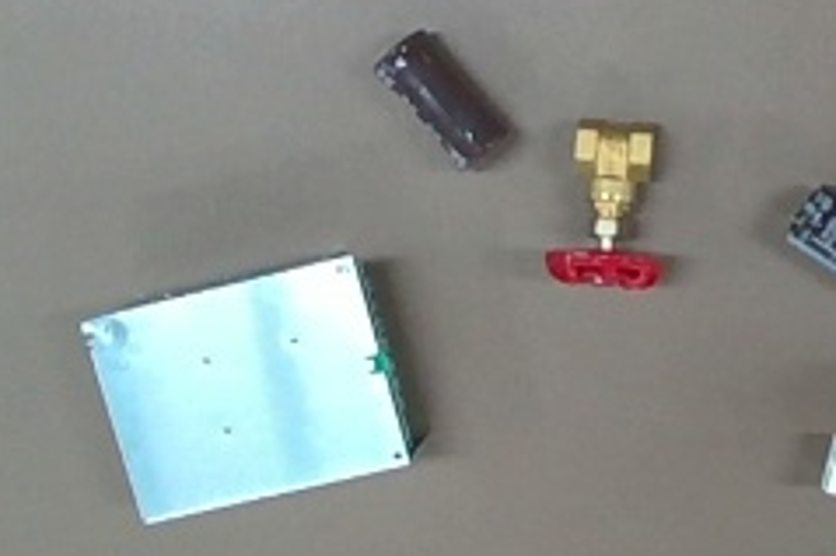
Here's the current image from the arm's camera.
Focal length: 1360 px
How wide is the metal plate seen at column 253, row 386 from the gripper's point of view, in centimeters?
~13.1 centimeters
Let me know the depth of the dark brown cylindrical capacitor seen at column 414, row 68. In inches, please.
~23.6 inches
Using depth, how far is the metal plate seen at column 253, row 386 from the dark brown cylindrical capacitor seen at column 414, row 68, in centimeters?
~16.0 centimeters
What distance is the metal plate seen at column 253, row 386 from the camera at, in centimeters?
~60.7 centimeters
